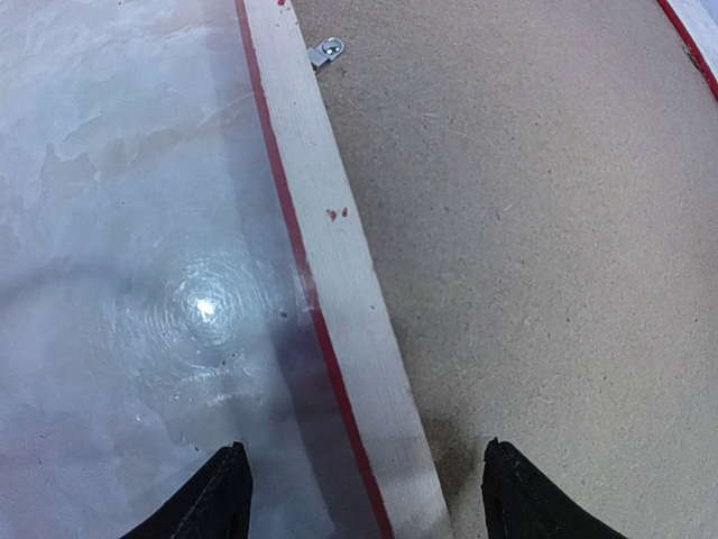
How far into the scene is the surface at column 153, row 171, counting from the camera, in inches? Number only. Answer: 4.2
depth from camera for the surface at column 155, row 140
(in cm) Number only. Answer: 10.8
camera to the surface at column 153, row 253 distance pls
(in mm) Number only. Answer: 102
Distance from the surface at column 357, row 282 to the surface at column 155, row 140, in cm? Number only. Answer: 7.8
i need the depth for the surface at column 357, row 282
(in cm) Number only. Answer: 9.3
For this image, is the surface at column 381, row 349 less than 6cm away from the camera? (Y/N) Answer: N
